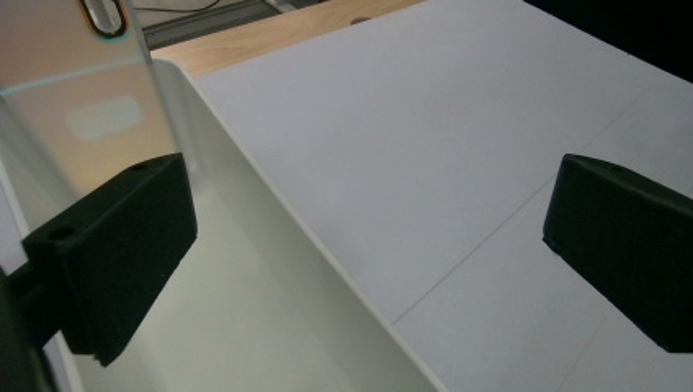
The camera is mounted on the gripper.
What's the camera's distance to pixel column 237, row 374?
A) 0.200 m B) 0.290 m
A)
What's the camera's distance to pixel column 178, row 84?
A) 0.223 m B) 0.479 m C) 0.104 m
A)
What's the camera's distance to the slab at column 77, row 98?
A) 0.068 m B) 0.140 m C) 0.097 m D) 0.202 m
D)
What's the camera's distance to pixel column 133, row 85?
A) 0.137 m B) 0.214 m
B)
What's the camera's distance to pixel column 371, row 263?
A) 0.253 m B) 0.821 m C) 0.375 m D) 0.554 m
A)
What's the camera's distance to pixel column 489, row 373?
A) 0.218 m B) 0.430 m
A)
